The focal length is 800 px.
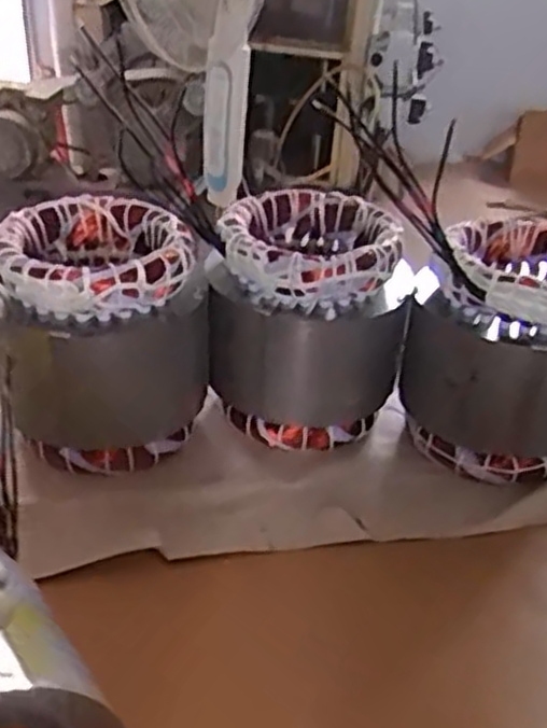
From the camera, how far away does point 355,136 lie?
253.6 cm

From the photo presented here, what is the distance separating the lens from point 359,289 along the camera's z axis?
558 mm

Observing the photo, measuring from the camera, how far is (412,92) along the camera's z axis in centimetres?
267.0

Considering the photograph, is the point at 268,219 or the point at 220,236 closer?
the point at 220,236

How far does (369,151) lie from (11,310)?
2181mm

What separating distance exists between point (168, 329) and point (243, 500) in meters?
0.13

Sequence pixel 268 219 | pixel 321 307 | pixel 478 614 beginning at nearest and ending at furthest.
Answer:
1. pixel 478 614
2. pixel 321 307
3. pixel 268 219

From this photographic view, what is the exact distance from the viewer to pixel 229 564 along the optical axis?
50.4 centimetres

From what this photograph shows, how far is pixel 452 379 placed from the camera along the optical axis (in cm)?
55.9

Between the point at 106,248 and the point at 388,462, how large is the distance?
27.0 cm

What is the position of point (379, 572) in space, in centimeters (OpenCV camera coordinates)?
(7.0, 13.7, 51.4)

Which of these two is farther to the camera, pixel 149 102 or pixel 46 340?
pixel 149 102

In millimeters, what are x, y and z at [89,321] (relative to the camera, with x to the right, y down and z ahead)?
(-119, -26, 525)

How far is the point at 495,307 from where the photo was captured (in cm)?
53.4

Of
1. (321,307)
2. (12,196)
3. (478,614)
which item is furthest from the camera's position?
(12,196)

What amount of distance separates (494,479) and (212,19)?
120.0 centimetres

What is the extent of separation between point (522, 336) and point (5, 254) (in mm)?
343

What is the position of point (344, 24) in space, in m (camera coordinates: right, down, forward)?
(0.208, -0.985, 2.469)

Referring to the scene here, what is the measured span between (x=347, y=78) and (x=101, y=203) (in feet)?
6.72

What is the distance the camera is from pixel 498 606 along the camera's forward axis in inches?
19.52

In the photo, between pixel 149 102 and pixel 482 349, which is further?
pixel 149 102

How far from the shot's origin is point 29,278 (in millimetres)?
501

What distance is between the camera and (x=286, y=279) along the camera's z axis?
54.0 centimetres
